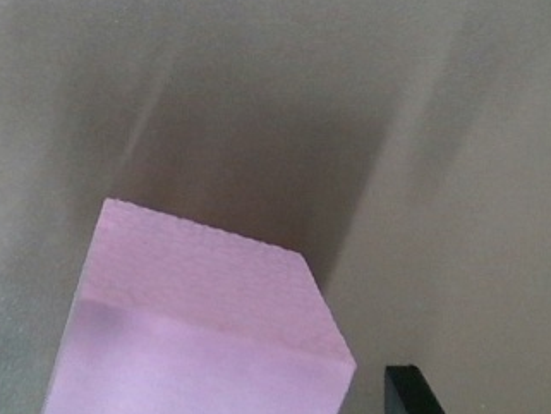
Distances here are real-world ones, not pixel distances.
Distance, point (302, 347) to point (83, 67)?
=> about 8.9 cm
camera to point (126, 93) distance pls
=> about 17.0 cm
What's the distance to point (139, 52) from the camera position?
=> about 16.6 cm
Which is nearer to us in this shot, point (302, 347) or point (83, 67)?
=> point (302, 347)
